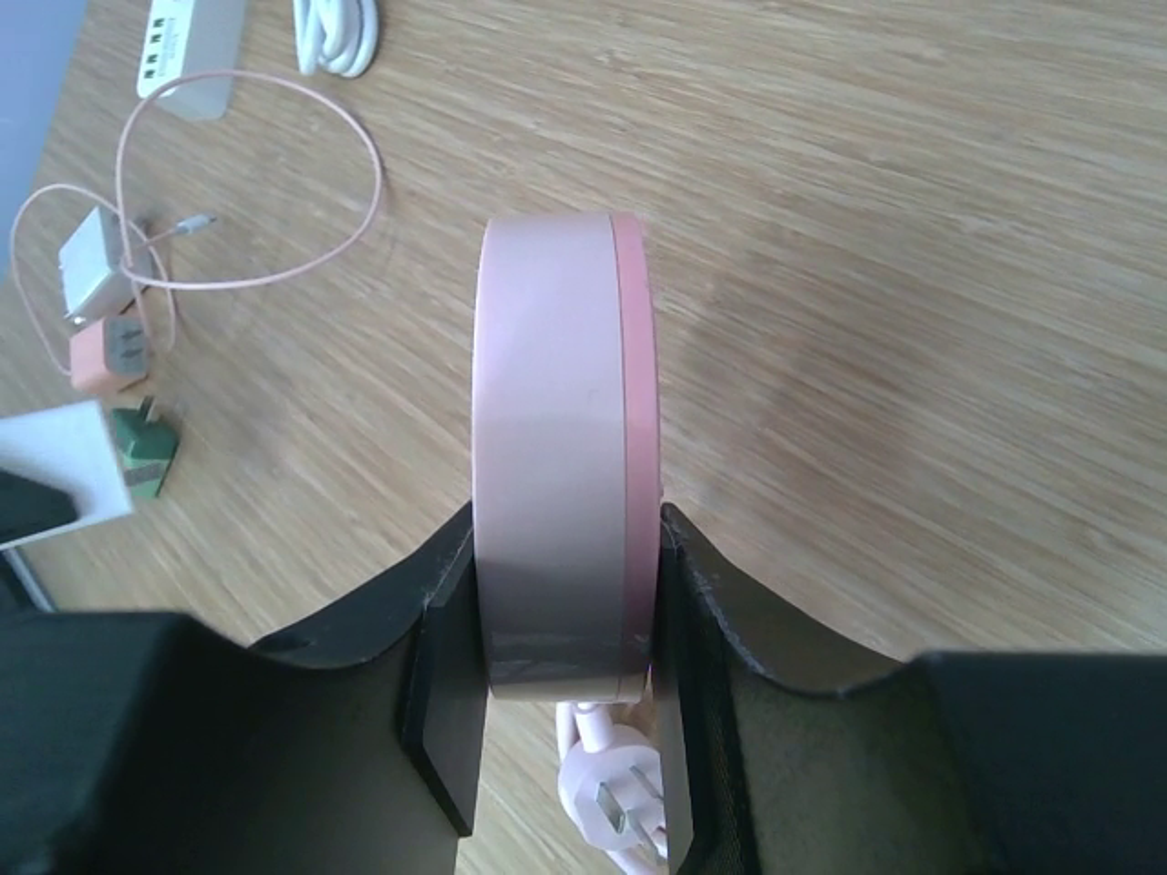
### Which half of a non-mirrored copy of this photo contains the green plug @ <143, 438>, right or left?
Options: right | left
left

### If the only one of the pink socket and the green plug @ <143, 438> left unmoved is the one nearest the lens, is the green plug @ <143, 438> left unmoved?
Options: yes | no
no

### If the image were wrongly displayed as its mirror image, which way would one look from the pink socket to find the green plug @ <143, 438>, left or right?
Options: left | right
right

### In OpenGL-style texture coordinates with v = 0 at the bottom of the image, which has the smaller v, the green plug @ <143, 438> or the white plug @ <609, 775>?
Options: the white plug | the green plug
the white plug

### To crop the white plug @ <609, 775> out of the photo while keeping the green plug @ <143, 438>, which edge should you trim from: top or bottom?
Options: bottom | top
bottom

